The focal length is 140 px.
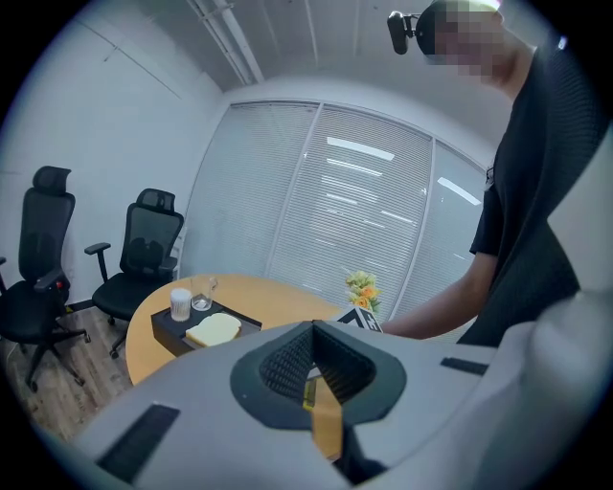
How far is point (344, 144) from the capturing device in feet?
3.40

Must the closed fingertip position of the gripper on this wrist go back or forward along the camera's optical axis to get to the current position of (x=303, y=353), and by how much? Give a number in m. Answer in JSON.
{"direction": "back", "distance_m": 0.029}

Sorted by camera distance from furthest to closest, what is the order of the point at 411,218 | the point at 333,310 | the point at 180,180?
the point at 180,180 > the point at 411,218 > the point at 333,310

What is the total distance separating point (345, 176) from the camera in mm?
1047

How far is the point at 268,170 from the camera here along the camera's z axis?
113.1 centimetres

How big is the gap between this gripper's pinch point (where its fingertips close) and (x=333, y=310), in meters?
0.83

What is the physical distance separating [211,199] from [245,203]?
16.18 inches

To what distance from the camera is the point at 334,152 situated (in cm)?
105.0

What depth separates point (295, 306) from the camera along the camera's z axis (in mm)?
763

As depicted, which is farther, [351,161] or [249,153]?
[249,153]

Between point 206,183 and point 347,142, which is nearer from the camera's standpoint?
point 347,142

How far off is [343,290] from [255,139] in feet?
5.14

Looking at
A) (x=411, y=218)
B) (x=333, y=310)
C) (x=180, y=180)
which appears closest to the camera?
(x=333, y=310)

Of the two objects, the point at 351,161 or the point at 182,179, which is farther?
the point at 182,179

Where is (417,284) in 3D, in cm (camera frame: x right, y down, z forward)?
(88.6, 31.7, 99.4)

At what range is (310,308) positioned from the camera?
2.599ft

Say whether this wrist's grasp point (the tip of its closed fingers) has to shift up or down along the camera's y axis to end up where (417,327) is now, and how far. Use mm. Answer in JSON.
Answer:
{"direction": "down", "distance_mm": 111}

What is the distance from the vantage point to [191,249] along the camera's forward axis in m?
1.27

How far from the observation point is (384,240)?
1026 mm

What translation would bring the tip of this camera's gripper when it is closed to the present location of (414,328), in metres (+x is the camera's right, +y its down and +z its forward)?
(0.205, 0.113, 0.118)

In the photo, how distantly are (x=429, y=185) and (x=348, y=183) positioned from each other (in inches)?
27.95

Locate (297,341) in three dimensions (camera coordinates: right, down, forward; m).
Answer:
(-0.007, 0.059, 0.079)

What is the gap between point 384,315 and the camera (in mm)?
1044

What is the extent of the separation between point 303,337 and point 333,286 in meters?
1.06

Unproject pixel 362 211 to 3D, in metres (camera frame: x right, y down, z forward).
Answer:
(0.412, -0.258, 1.042)

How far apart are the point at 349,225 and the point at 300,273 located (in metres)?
0.53

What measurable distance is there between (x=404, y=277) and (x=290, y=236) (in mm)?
964
